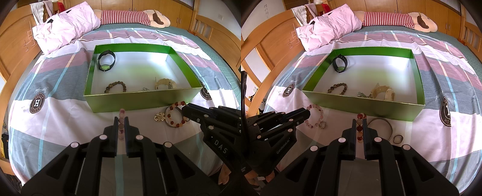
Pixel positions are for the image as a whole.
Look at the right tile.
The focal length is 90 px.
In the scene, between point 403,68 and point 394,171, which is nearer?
point 394,171

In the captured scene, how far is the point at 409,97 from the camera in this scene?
8.58 inches

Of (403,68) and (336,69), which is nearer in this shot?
(403,68)

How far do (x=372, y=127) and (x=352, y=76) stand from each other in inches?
7.10

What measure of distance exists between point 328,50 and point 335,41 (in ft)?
0.369

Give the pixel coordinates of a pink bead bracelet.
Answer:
[314,117]

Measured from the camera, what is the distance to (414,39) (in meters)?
0.424

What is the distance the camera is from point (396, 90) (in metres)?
0.239

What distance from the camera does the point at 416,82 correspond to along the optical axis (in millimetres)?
186

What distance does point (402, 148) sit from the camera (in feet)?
0.213

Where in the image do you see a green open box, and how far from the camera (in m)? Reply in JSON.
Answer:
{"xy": [361, 104], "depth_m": 0.175}

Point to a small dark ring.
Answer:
(398, 139)

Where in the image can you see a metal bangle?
[385,125]

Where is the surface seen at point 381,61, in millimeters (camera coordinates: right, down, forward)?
(77, -129, 298)

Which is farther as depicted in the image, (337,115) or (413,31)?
(413,31)

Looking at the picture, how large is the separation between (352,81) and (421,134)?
24.2 centimetres

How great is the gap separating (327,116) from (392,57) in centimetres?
27.1

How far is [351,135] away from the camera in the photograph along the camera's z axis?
8.9 cm

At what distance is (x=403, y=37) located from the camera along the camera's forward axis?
1.474 feet

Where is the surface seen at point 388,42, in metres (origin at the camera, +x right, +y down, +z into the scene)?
(0.154, -0.303, 0.422)

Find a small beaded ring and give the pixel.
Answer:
[322, 125]

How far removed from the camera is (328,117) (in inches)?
9.05
